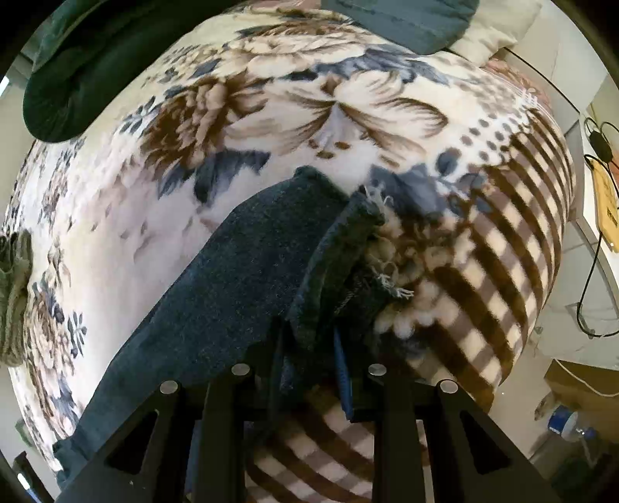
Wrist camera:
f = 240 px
what depth is the surface at (272, 115) at
Options: 0.146 m | 0.318 m
Answer:
0.146 m
Camera-to-surface at (376, 281) range?
Options: 0.110 m | 0.065 m | 0.038 m | 0.185 m
Answer:
0.110 m
Give the depth of the surface at (209, 337) relative to the camera.
Options: 0.110 m | 0.179 m
Answer:
0.110 m
Tell me by how much the surface at (159, 197) is farther from the camera than the surface at (255, 402).
Options: 0.150 m | 0.514 m | 0.081 m | 0.278 m
Answer:
0.081 m
Let me know the depth of the surface at (321, 149).
Options: 0.347 m | 0.215 m | 0.559 m | 0.134 m
Answer:
0.134 m
From the viewpoint of this shot, is the surface at (275, 82) under 0.09 m away?
Options: No | Yes
Answer:
No
